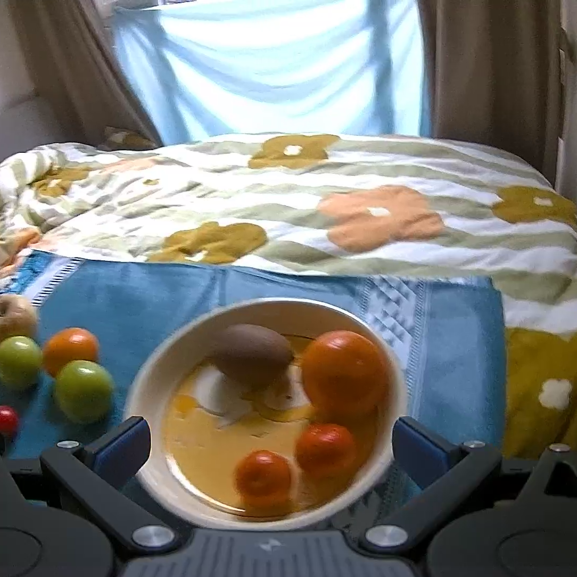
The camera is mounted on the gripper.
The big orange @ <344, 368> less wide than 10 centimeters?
yes
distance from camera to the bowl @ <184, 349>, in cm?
It's about 33.4 centimeters away.
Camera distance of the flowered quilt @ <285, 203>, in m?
Maybe 0.931 meters.
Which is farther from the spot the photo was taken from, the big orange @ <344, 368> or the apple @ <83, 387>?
The apple is deeper.
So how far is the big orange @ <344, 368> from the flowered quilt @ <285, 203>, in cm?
I get 74.8 centimeters.
